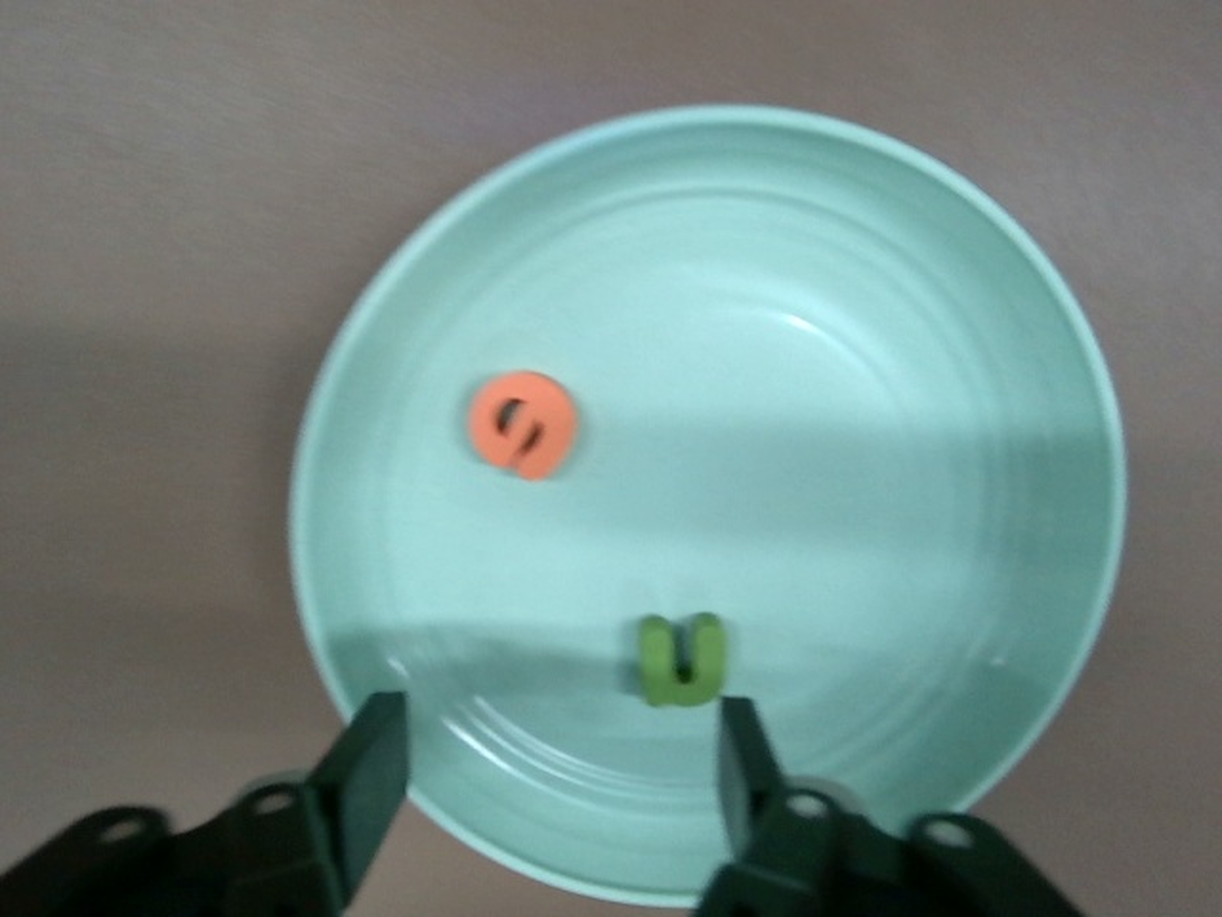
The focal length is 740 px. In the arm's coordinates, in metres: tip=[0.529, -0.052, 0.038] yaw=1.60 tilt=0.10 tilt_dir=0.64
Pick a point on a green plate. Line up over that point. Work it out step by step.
Green plate: pixel (955, 383)
Where the gripper would land: (566, 656)
Gap right in the picture ≈ 0.099 m
Gap up in the picture ≈ 0.072 m
Picture right, in the arm's axes = (cos(yaw), sin(yaw)) = (cos(1.60), sin(1.60)) = (-0.029, 1.000)
Picture up, in the arm's axes = (-sin(yaw), cos(yaw)) = (-1.000, -0.029)
Move = gap right × picture right + gap up × picture up = 0.099 × (-0.029, 1.000) + 0.072 × (-1.000, -0.029) = (-0.075, 0.097) m
Goal = tip + move = (0.529, -0.052) + (-0.075, 0.097) = (0.454, 0.045) m
Length of the move = √((-0.075)² + 0.097²) = 0.123 m
Lined up already (within 0.02 m)? 0.123 ≥ 0.02, so no
